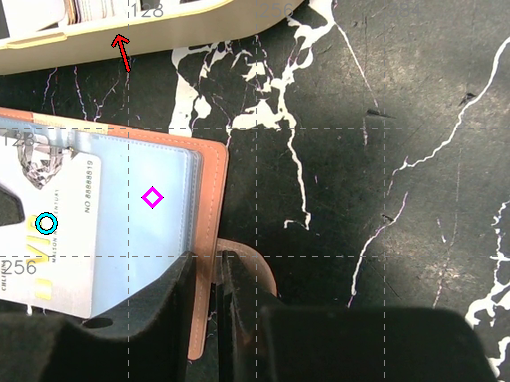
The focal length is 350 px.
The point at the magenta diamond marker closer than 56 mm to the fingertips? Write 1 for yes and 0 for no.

1

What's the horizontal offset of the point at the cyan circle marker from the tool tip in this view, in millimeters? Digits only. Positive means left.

79

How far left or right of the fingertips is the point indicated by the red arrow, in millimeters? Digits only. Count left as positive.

25

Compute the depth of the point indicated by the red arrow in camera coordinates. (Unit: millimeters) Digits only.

110

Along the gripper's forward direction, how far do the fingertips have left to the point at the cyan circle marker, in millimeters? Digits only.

25

